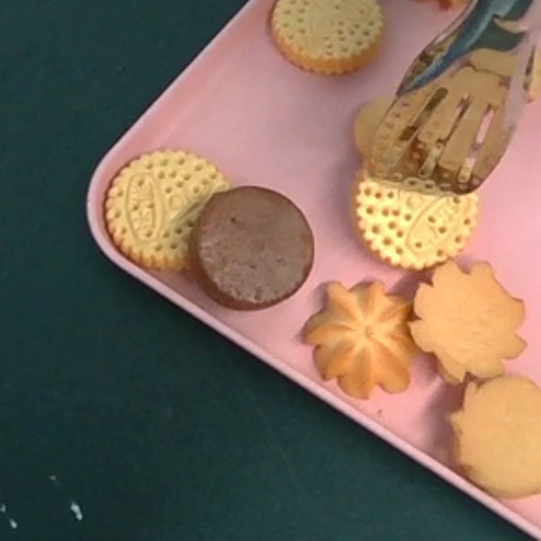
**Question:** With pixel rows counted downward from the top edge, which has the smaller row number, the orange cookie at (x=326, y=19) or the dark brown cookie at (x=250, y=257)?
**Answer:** The orange cookie.

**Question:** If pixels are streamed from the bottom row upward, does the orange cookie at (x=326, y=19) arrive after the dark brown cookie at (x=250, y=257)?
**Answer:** Yes.

